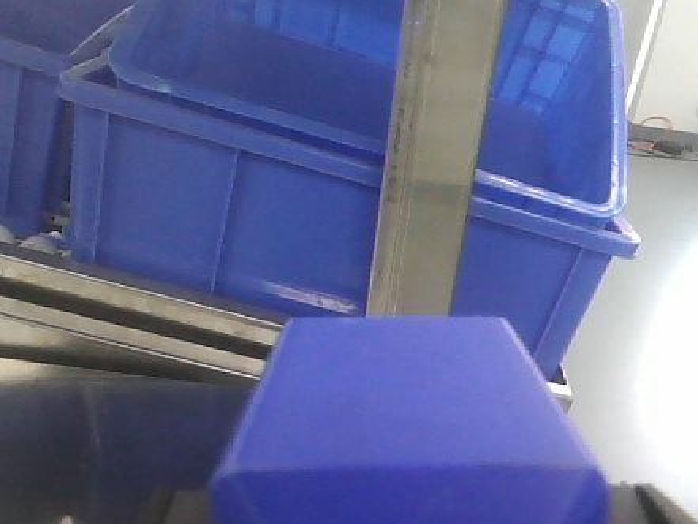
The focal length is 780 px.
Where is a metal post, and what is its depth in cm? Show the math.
Location: (456, 11)
Edges: (389, 136), (478, 148)
Apparent size = √((478 − 389)² + (148 − 136)²) = 90 px
True size ≈ 6.2 cm
Depth = focal length × true size ÷ apparent size = 780 × 6.2 ÷ 90 = 53.7 cm
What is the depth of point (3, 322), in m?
0.622
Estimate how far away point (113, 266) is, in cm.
66.6
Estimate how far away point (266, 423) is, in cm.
8.3
